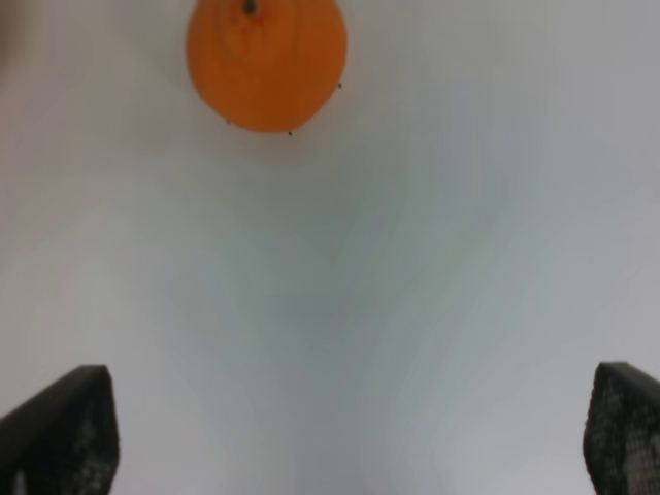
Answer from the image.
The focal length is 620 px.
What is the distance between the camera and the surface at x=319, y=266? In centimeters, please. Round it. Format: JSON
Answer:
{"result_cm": 35}
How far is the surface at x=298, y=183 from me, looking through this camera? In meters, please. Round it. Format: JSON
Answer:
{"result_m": 0.36}
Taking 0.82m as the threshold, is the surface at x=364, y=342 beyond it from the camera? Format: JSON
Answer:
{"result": false}
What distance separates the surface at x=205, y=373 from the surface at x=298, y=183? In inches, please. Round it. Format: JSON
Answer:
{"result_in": 5}
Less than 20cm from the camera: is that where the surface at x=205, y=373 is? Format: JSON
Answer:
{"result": false}
